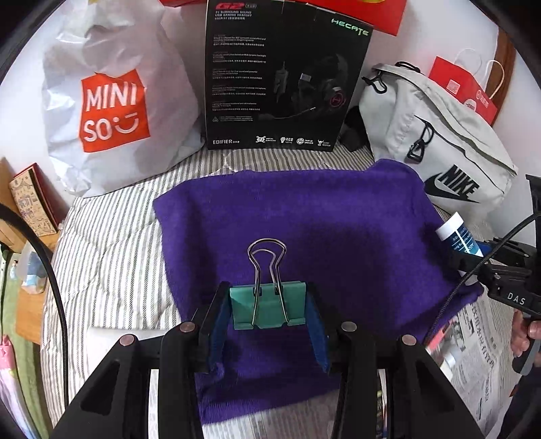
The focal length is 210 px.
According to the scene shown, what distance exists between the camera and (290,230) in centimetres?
21.8

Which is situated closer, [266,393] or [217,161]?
[266,393]

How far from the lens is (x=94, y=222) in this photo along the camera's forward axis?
20.0 cm

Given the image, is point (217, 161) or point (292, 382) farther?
point (217, 161)

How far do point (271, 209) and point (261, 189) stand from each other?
25 mm

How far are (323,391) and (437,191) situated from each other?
0.341 m

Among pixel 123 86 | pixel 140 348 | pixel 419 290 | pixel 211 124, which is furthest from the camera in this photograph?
pixel 211 124

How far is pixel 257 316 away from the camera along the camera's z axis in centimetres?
10.8

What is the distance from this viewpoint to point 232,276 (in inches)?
7.18

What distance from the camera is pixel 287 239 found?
21.1cm

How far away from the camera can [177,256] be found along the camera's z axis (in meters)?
0.154

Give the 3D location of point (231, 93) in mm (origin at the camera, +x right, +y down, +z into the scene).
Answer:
(-46, -182, 220)

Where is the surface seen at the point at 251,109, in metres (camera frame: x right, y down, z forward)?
(-0.021, -0.171, 0.247)

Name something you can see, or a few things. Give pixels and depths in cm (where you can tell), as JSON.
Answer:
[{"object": "green binder clip", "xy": [268, 309], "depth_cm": 10.7}, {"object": "grey Nike bag", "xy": [439, 141]}, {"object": "cable", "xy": [51, 270]}, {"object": "black headset box", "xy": [280, 77], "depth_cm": 21.0}, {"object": "white Miniso bag", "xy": [115, 108], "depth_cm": 12.8}, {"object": "purple cloth", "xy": [304, 216], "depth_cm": 22.9}]

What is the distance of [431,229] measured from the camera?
23.2cm

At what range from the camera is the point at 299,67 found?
19.8cm

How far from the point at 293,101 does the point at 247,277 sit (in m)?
0.237

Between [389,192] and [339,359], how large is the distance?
270 millimetres
